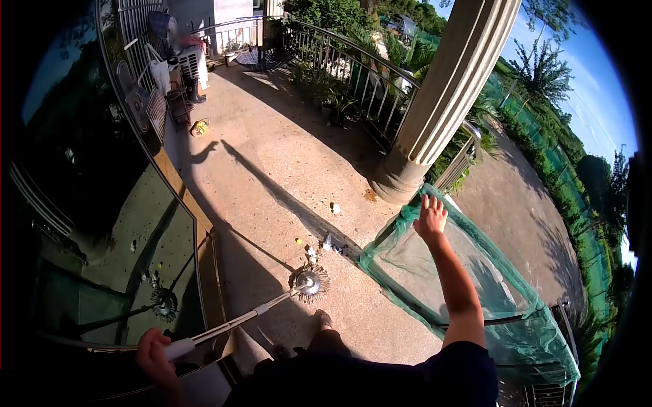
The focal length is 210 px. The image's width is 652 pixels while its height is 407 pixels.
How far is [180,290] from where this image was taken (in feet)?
3.174

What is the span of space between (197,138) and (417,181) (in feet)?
6.461

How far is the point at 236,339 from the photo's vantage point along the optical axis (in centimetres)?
91.9

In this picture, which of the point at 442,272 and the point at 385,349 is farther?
the point at 385,349

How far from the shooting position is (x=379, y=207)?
159.0cm

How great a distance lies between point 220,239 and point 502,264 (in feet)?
4.873

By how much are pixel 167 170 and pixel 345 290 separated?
1.171 meters

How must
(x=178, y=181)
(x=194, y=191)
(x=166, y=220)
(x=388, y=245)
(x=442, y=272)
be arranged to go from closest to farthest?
(x=442, y=272) → (x=388, y=245) → (x=178, y=181) → (x=166, y=220) → (x=194, y=191)

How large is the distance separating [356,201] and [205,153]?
1358 mm

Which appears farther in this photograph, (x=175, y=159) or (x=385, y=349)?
(x=175, y=159)

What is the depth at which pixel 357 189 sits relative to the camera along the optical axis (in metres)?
1.654

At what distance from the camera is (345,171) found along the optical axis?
1.713 metres

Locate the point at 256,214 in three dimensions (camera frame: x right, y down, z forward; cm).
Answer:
(-48.7, 7.5, 141.5)

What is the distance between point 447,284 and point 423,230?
0.149 meters

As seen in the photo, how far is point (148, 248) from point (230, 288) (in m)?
0.668

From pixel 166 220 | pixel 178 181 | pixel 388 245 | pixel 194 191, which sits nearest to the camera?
pixel 388 245

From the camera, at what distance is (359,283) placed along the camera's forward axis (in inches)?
50.76

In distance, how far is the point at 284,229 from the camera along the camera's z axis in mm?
1384

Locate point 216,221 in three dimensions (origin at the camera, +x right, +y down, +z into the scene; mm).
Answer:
(-757, 121, 1309)

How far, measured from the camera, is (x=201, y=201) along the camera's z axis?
1342mm

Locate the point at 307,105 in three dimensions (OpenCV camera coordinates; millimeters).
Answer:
(-197, -1067, 2075)

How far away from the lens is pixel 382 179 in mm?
1623

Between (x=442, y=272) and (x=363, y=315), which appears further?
(x=363, y=315)
